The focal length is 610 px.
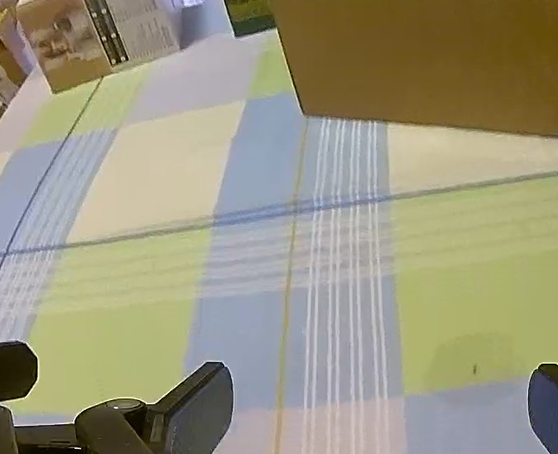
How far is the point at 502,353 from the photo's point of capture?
1.136 ft

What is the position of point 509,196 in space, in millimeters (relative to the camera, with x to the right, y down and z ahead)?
(169, -23, 435)

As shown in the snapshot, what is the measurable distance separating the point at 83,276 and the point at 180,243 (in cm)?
9.0

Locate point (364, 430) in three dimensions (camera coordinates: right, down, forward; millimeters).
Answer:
(46, 116, 337)

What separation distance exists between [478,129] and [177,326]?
0.289 m

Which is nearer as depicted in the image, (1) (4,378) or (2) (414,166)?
(1) (4,378)

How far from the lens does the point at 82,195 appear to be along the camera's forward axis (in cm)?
58.3

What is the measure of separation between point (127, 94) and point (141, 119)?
0.070 m

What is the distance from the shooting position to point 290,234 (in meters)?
0.470

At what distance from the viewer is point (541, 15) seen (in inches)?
15.32

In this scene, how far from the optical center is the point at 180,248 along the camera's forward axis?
492 mm

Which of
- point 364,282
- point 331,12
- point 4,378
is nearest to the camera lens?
point 4,378

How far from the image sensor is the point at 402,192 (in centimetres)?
47.0

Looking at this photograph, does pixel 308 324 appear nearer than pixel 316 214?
Yes

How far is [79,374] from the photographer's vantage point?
42.7 cm

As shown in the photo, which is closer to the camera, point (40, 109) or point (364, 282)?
point (364, 282)

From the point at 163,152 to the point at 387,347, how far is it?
31.8cm

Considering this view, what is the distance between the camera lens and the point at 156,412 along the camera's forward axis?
10.0 centimetres

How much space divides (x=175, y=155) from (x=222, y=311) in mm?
206

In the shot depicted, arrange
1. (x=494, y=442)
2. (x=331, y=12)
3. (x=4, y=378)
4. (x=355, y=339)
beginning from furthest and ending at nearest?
(x=331, y=12), (x=355, y=339), (x=494, y=442), (x=4, y=378)

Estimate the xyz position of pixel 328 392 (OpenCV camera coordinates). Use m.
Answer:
(0.028, 0.099, 0.363)

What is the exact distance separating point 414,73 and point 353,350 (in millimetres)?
233

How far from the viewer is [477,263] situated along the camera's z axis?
40.1 cm
